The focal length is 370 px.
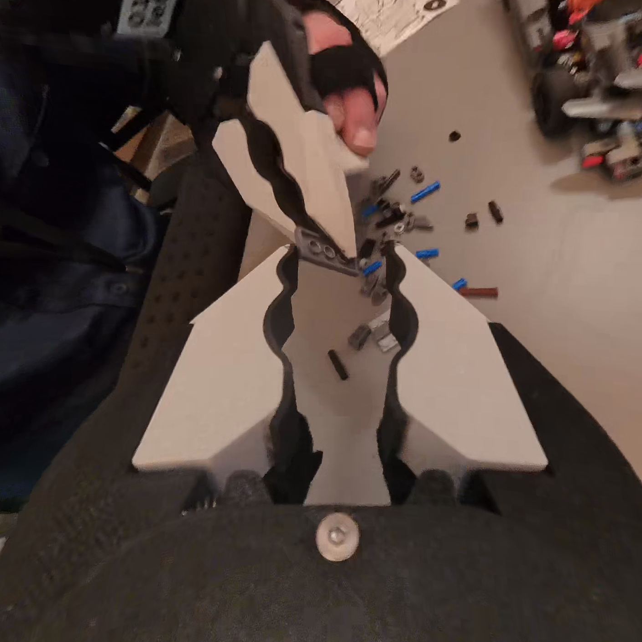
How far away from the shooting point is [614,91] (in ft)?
0.609

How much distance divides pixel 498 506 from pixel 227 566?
0.040 metres

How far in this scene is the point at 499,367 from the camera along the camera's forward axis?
3.15 inches

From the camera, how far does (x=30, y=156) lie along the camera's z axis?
0.321m

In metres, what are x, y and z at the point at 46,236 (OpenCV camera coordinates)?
(-0.234, -0.075, 0.323)

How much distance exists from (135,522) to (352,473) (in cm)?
18.8

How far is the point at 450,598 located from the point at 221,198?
373 mm

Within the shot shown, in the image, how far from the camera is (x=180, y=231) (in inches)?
14.81

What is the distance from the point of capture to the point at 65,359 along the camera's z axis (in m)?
0.329

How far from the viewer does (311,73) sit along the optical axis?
164 millimetres

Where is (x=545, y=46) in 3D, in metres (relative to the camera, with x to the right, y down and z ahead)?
(0.155, -0.189, 0.225)

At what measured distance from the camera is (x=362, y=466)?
0.752 ft

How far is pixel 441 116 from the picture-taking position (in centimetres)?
29.2

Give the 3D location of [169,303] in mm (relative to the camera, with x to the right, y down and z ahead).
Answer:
(-135, -18, 342)

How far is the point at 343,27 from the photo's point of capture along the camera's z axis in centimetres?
19.1

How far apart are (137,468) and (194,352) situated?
27 mm
